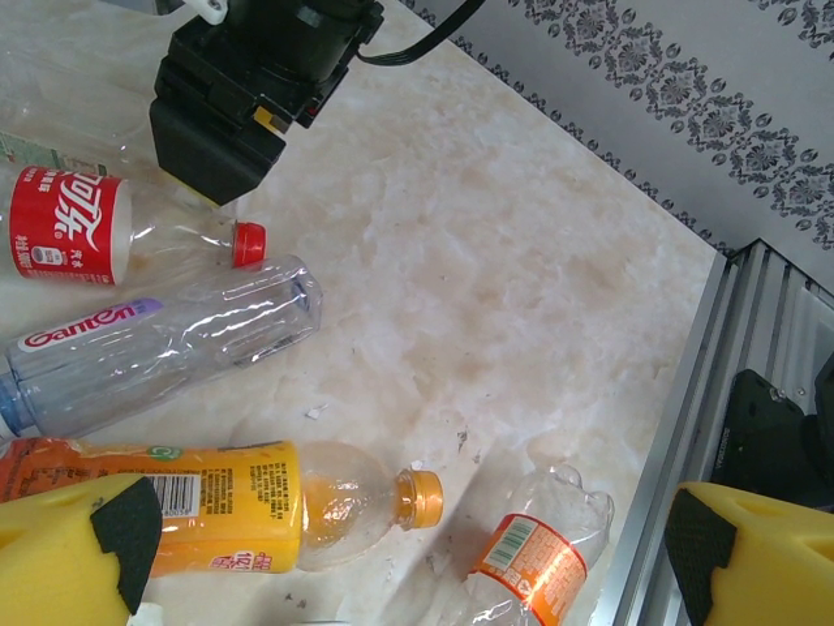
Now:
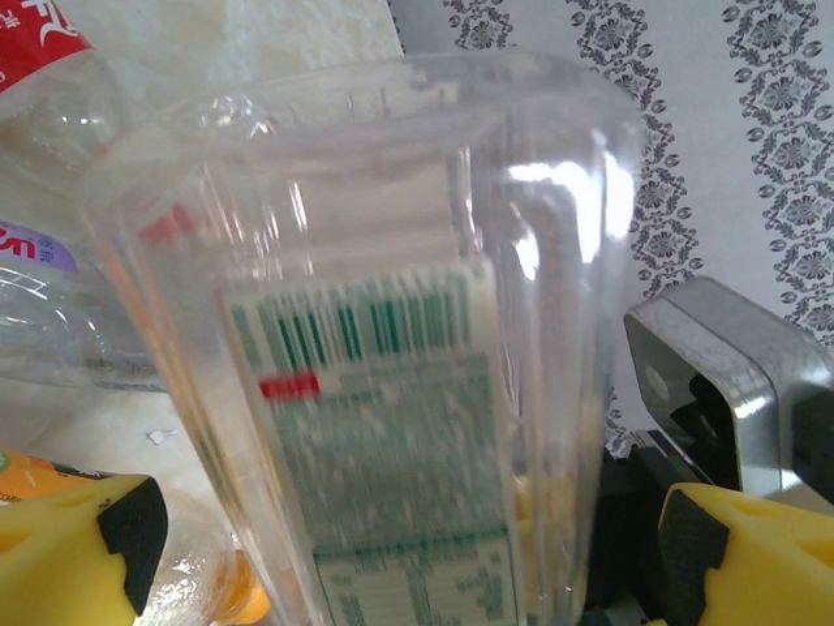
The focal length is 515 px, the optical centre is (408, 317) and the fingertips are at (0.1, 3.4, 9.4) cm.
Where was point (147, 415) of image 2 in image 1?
[299, 401]
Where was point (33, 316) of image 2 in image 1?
[170, 348]
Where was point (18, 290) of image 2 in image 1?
[139, 337]
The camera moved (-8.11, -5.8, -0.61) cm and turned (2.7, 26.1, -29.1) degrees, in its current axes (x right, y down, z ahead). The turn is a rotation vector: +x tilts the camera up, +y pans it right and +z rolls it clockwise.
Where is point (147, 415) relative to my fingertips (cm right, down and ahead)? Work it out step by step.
Match in image 1: (299, 401)
Lens distortion: small
Corrected for the turn = (299, 401) rotated by (-2.7, -26.1, 29.1) degrees = (-31, 300)
Shift in x = -31 − 147 = -178 px
Pixels from centre = -31 − 408 = -439 px
Depth = (focal length × move right − pixels from centre × move ahead) ÷ shift = (515 × (-8.11) − (-439) × (-0.61)) ÷ (-178) = (-4176.65 − 267.79) ÷ (-178) = -4444.44 ÷ (-178) = 25.0 cm
Right of the camera = (x − centre x) × depth ÷ focal length = (147 − 408) × 25.0 ÷ 515 = -12.7 cm
Down from the camera = (y − centre y) × depth ÷ focal length = (415 − 317) × 25.0 ÷ 515 = 4.8 cm
From the fingertips = (right, down, depth) − fingertips = (-12.7, 4.8, 25.0) − (0.1, 3.4, 9.4) = (-12.8, 1.4, 15.6) cm
Between the fingers? no
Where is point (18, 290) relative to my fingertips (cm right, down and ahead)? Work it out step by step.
Match in image 1: (139, 337)
Lens distortion: small
Corrected for the turn = (139, 337) rotated by (-2.7, -26.1, 29.1) degrees = (-241, 102)
Shift in x = -241 − 18 = -259 px
Pixels from centre = -241 − 408 = -649 px
Depth = (focal length × move right − pixels from centre × move ahead) ÷ shift = (515 × (-8.11) − (-649) × (-0.61)) ÷ (-259) = (-4176.65 − 395.89) ÷ (-259) = -4572.54 ÷ (-259) = 17.7 cm
Right of the camera ≈ -13.6 cm
Down from the camera ≈ -0.9 cm
From the fingertips = (right, down, depth) − fingertips = (-13.6, -0.9, 17.7) − (0.1, 3.4, 9.4) = (-13.7, -4.3, 8.3) cm
Between the fingers? no
